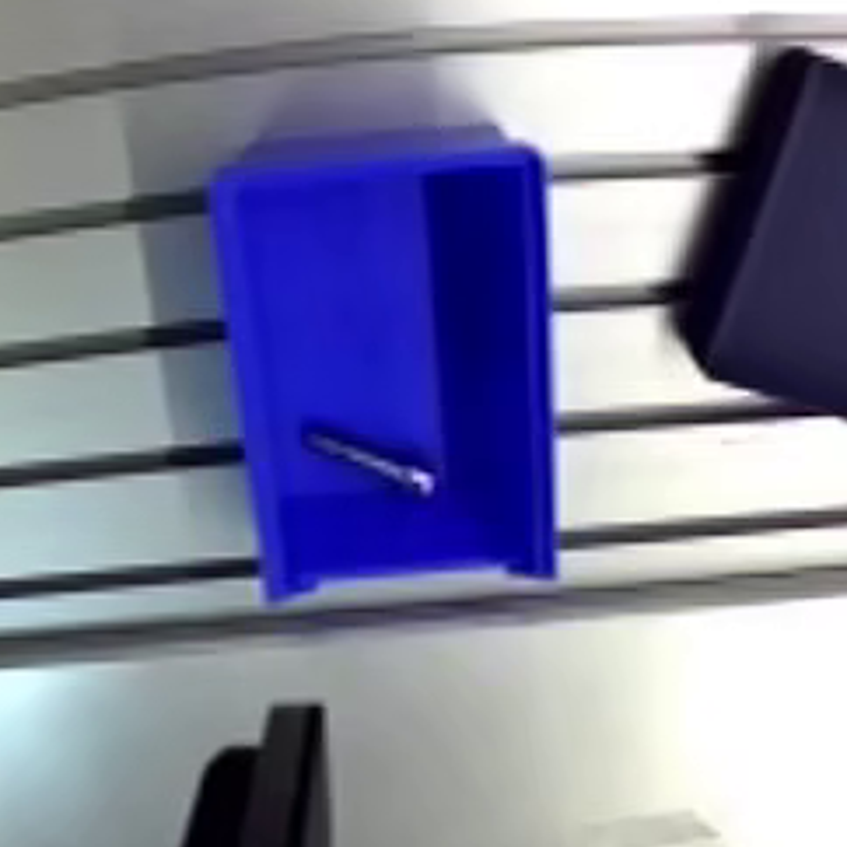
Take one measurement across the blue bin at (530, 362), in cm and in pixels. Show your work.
Physical size: about 10.3 cm
Edge pixels: (231, 375), (552, 349)
Size in pixels = sqrt((552 - 231)^2 + (375 - 349)^2) = 322 px
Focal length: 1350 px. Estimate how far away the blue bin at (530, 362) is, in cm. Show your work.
Depth = focal length * physical size / size in pixels = 1350 * 10.3 / 322 = 43.2 cm
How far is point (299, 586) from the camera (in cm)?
49.1
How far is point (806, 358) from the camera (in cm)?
49.7
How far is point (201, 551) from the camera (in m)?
0.54
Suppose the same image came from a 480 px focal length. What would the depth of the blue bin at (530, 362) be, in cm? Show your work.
Depth = focal length * physical size / size in pixels = 480 * 10.3 / 322 = 15.4 cm
